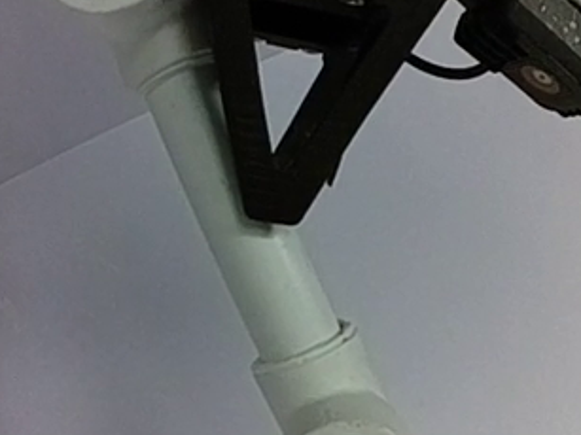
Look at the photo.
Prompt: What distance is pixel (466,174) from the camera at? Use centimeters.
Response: 70.3

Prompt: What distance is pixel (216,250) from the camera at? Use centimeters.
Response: 18.9

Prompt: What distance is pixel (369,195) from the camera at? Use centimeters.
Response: 70.8

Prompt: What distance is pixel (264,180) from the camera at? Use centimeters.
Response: 17.5

